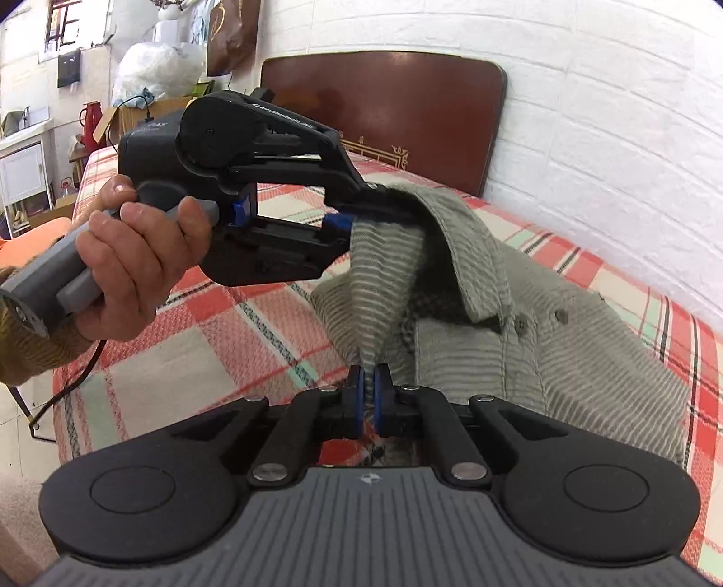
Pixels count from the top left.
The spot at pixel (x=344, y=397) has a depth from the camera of 10.3 cm.
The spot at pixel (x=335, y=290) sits 24.7 cm from the camera.
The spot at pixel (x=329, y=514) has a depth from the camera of 4.4 cm.
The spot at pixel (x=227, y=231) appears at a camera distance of 18.0 cm.
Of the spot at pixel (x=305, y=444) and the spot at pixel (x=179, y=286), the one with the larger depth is the spot at pixel (x=179, y=286).
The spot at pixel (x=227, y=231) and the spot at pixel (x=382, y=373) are 12.1 cm apart.
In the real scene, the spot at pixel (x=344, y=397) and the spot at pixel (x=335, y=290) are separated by 14.9 cm, point to point.
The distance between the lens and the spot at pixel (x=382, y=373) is 12.4 cm.
